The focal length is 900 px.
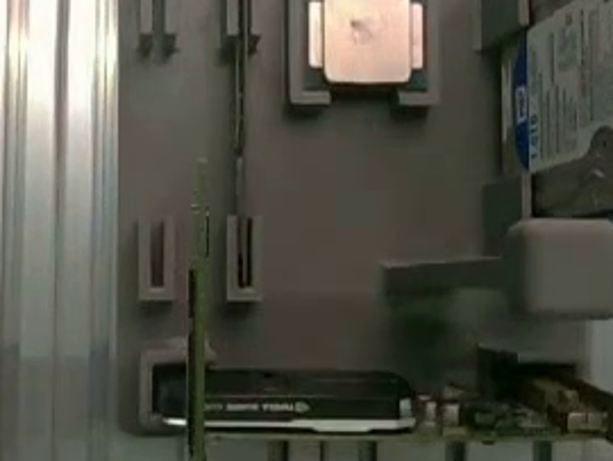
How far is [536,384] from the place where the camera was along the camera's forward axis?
1.213 ft

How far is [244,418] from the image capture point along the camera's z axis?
31.4 cm

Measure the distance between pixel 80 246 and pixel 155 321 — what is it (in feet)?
0.156

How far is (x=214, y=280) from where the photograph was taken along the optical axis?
1.252 ft

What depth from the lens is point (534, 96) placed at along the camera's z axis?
0.383 metres

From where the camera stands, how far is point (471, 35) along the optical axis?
1.374 ft

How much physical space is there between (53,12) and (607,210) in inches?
9.50

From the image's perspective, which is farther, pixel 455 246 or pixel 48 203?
pixel 455 246

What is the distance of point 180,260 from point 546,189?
149 millimetres

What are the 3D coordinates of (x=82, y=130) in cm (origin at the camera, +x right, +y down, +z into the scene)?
(-9.9, -4.5, 39.0)

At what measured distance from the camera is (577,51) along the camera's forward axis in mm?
350

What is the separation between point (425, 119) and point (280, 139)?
65mm

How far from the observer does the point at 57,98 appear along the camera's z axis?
0.389 meters

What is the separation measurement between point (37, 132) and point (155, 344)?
10.7 cm

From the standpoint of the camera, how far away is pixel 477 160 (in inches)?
16.32

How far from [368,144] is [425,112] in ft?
0.096

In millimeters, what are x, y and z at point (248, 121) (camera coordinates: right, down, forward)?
(-26, -47, 394)

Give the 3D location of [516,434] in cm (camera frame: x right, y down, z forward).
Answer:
(7.3, 7.3, 32.9)

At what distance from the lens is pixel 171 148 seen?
38.8cm
